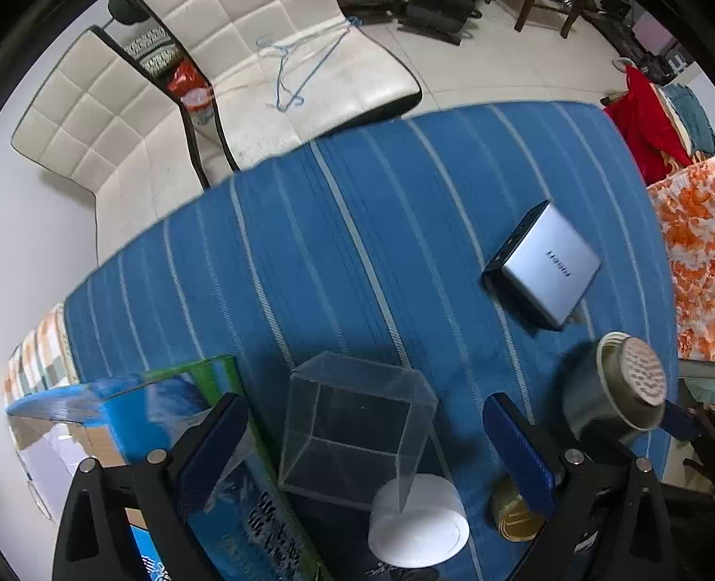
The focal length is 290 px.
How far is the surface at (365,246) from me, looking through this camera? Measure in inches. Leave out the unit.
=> 6.7
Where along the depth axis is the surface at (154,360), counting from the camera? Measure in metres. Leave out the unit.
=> 0.186
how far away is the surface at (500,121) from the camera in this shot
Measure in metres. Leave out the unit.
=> 0.163
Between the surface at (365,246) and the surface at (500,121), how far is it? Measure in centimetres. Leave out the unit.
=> 13.7
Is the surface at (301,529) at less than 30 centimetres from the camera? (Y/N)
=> Y.
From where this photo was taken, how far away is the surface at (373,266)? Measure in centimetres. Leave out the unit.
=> 17.0
